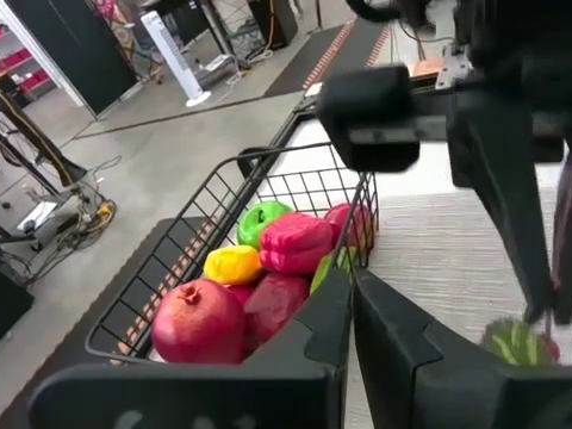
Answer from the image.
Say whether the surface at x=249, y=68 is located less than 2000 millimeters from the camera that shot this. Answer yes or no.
no
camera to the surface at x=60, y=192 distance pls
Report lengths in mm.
3278 millimeters
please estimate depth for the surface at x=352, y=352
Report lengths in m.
0.366 meters
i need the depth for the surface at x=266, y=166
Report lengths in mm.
709 millimeters
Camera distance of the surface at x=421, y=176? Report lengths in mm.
520 millimeters
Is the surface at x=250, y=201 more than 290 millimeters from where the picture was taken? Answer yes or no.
yes
